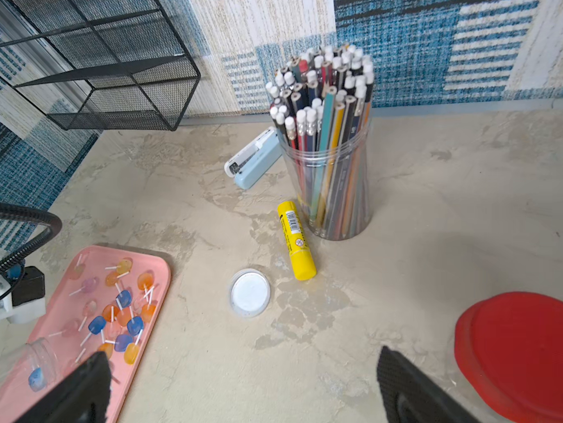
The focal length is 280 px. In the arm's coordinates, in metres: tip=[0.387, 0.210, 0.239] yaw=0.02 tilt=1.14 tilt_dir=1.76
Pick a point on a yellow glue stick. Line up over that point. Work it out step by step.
Yellow glue stick: pixel (304, 266)
Where the gripper would land: (329, 413)
Offset right in the image ≈ -0.003 m
Offset up in the image ≈ 0.132 m
Image right, in the arm's axes = (cos(yaw), sin(yaw)) = (cos(0.02), sin(0.02)) = (1.000, 0.020)
Image up, in the arm's axes = (-sin(yaw), cos(yaw)) = (-0.020, 1.000)
Move = offset right × image right + offset up × image up = -0.003 × (1.000, 0.020) + 0.132 × (-0.020, 1.000) = (-0.006, 0.132) m
New position = tip + move = (0.387, 0.210) + (-0.006, 0.132) = (0.381, 0.342) m
Distance to move = √((-0.006)² + 0.132²) = 0.132 m
Lined up to begin with (within 0.02 m)? 0.132 ≥ 0.02, so no
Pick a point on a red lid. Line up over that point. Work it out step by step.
Red lid: pixel (539, 360)
Where the gripper would land: (329, 413)
Offset right in the image ≈ 0.133 m
Offset up in the image ≈ 0.017 m
Image right, in the arm's axes = (cos(yaw), sin(yaw)) = (cos(0.02), sin(0.02)) = (1.000, 0.020)
Image up, in the arm's axes = (-sin(yaw), cos(yaw)) = (-0.020, 1.000)
Move = offset right × image right + offset up × image up = 0.133 × (1.000, 0.020) + 0.017 × (-0.020, 1.000) = (0.133, 0.020) m
New position = tip + move = (0.387, 0.210) + (0.133, 0.020) = (0.520, 0.230) m
Distance to move = √(0.133² + 0.020²) = 0.134 m
Lined up to begin with (within 0.02 m)? 0.134 ≥ 0.02, so no
